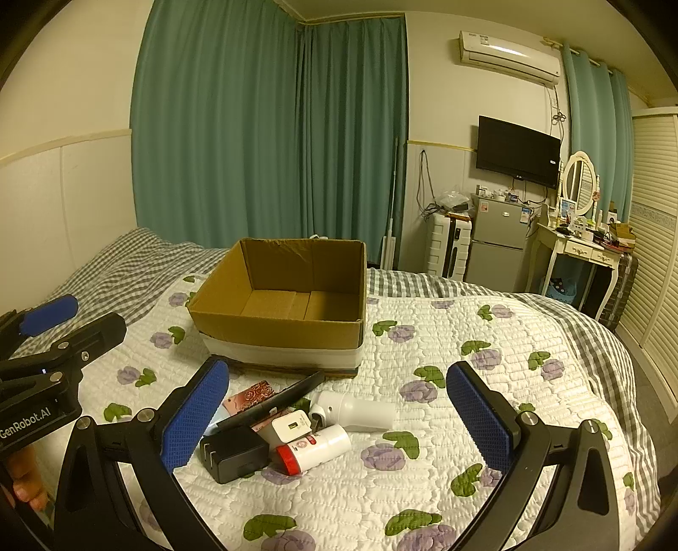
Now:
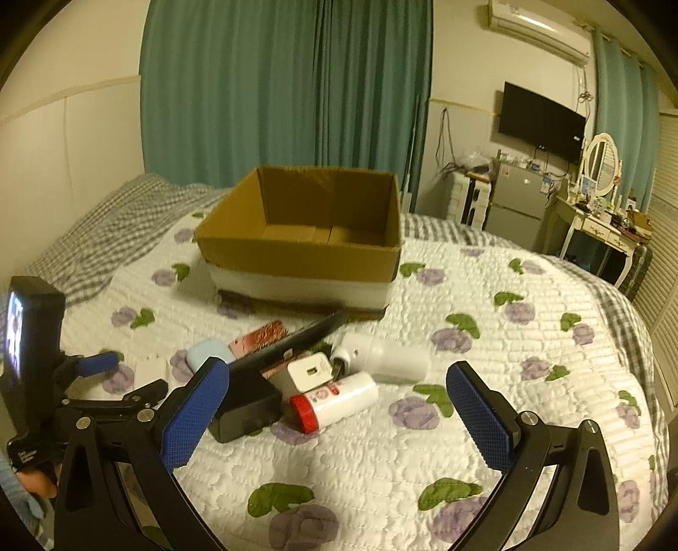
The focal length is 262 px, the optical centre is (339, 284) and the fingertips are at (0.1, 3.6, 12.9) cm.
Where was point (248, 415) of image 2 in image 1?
[242, 461]
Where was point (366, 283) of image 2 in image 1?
[337, 350]
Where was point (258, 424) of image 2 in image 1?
[250, 468]
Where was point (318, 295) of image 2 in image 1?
[296, 361]
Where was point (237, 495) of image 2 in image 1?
[234, 524]
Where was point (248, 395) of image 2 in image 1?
[241, 445]
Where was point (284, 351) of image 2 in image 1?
[269, 409]
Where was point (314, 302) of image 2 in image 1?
[294, 366]
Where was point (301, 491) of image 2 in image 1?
[286, 520]
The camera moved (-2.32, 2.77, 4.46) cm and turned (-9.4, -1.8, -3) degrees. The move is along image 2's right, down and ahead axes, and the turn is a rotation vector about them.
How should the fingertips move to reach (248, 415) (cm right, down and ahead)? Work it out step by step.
Match in image 1: (242, 461)
Lens distortion: too large to triangulate
Estimated depth ≈ 18.1 cm
Right of the camera ≈ -7.2 cm
Down from the camera ≈ 10.4 cm
Offset = (right, down, depth) - fingertips = (-7.2, 10.4, 18.1) - (0.1, 3.6, 12.9) = (-7.3, 6.8, 5.2) cm
Would closing now pinch that exact spot? no
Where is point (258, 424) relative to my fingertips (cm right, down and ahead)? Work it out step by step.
Match in image 1: (250, 468)
Lens distortion: too large to triangulate
Estimated depth ≈ 19.2 cm
Right of the camera ≈ -6.9 cm
Down from the camera ≈ 11.8 cm
Offset = (right, down, depth) - fingertips = (-6.9, 11.8, 19.2) - (0.1, 3.6, 12.9) = (-7.0, 8.2, 6.3) cm
Would closing now pinch that exact spot? no
